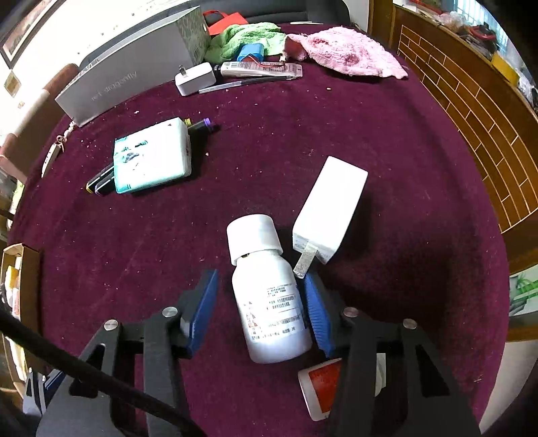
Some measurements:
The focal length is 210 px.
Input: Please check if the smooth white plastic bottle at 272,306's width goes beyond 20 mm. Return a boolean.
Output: True
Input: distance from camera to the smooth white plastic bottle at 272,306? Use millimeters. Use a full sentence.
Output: The smooth white plastic bottle at 272,306 lies at roughly 90 mm from the camera.
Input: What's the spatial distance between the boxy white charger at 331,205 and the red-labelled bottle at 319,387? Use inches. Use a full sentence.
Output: As the crow flies, the boxy white charger at 331,205 to the red-labelled bottle at 319,387 is 3.5 in.
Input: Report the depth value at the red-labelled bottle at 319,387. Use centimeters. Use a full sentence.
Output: From where the picture was taken, the red-labelled bottle at 319,387 is about 7.1 cm away.
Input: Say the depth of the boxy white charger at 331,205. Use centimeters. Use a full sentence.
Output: The boxy white charger at 331,205 lies at roughly 9.2 cm from the camera.
